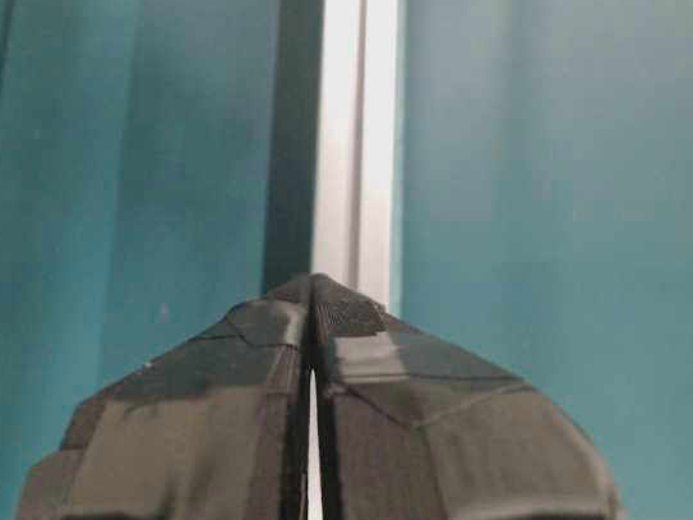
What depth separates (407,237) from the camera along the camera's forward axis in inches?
14.74

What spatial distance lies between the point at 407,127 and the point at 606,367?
14.2 centimetres

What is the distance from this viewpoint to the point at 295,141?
38.0 centimetres

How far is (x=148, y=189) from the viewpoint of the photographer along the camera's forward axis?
0.370 meters

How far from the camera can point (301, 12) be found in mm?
395

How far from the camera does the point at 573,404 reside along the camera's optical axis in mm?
359

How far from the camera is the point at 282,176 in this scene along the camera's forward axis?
0.376 m

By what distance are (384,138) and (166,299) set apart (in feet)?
0.391

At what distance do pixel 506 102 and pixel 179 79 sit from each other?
6.19 inches

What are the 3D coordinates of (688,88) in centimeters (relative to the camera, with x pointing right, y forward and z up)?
(16.7, 40.1, 8.3)

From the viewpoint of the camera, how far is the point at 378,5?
37.3 cm

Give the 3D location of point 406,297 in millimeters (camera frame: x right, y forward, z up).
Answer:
(27, 367, -17)

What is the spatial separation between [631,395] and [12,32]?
334mm

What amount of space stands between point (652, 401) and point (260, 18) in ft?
0.832

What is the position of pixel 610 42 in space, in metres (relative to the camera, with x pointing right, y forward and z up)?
(0.130, 0.405, 0.107)

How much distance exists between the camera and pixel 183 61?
1.272 feet

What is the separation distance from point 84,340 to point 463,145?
19.5 centimetres

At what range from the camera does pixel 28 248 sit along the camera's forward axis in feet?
1.167
